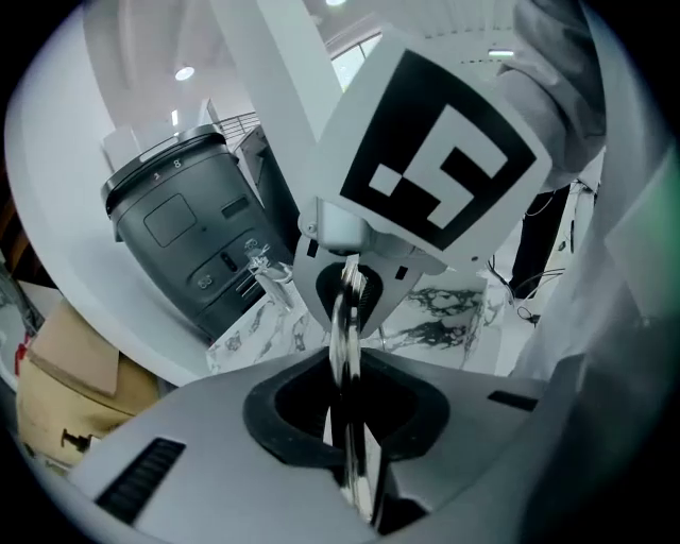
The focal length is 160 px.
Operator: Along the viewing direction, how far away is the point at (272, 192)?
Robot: Along the camera's viewing axis, the point at (272, 192) is 90.9 centimeters out.
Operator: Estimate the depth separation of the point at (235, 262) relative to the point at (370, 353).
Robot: The range offset of the point at (235, 262) beyond the point at (370, 353) is 51.4 centimeters.
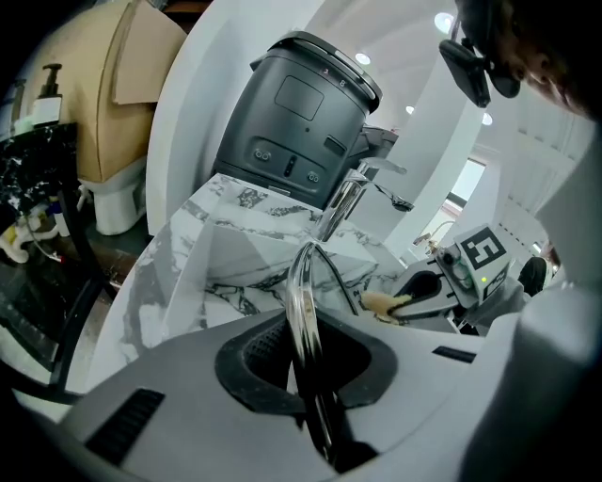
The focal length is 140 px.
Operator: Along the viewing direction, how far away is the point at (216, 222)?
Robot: Along the camera's viewing axis, the point at (216, 222) is 18.3 centimeters out.
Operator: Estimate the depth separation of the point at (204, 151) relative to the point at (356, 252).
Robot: The range offset of the point at (204, 151) beyond the point at (356, 252) is 29.8 centimeters.
